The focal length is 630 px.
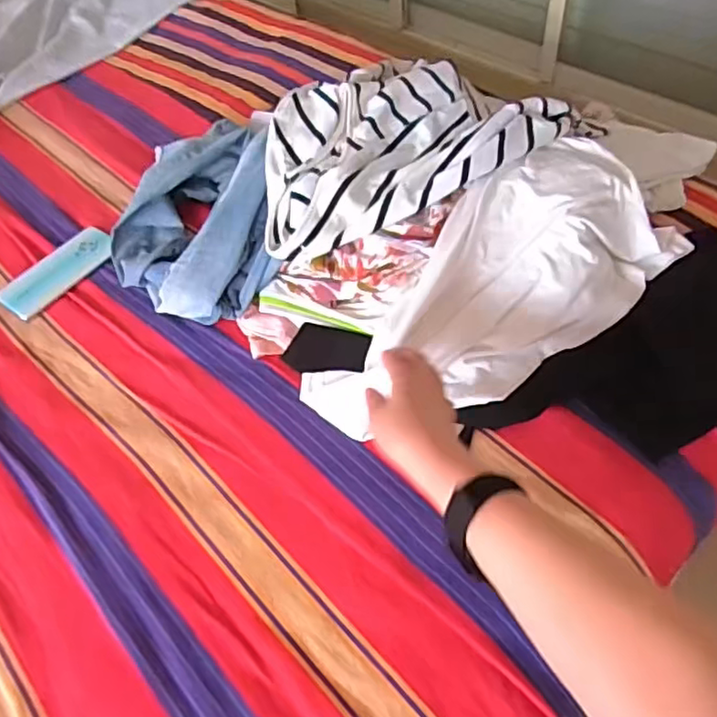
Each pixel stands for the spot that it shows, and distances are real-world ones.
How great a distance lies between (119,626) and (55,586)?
2.94 inches

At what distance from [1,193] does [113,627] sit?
2.233 feet

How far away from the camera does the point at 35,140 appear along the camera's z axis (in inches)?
39.97

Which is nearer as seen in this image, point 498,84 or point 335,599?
point 335,599

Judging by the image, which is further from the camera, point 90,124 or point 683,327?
point 90,124

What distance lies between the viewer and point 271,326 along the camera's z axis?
70.8 centimetres

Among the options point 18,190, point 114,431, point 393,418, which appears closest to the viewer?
point 393,418

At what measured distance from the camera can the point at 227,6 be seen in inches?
49.79

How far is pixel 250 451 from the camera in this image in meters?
0.630

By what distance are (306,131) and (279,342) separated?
25.3 cm

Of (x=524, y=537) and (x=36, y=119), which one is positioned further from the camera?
(x=36, y=119)

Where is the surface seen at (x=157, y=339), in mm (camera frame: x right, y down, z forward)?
(-230, -21, 722)

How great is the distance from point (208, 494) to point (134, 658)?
151mm

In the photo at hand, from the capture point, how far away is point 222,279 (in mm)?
708

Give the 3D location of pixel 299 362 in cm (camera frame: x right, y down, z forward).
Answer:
(-6.4, 0.4, 68.4)

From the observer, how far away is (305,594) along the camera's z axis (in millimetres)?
542

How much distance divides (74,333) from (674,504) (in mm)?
667

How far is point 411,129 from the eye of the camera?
2.455 feet

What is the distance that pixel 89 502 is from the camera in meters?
0.601

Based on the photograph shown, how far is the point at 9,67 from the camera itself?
1.130 meters

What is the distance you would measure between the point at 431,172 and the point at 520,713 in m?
0.529

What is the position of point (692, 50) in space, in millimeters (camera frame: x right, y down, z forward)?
(738, -680, 1390)

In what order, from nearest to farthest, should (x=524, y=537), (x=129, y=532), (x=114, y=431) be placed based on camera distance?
(x=524, y=537)
(x=129, y=532)
(x=114, y=431)
